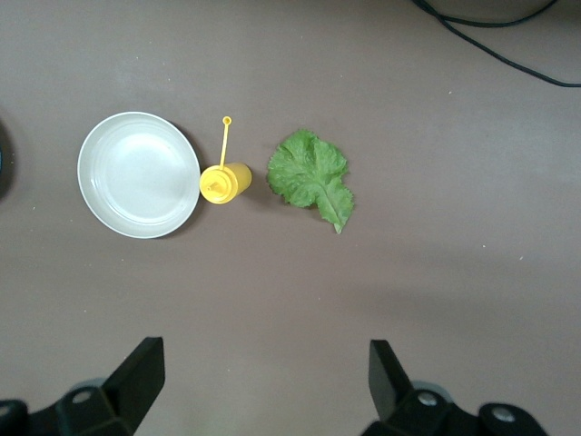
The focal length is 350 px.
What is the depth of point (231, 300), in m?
0.606
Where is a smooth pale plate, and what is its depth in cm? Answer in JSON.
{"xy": [139, 175], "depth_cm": 56.8}
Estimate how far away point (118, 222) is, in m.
0.572
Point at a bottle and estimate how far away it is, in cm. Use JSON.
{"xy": [223, 182], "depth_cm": 41.7}
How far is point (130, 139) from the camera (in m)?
0.557
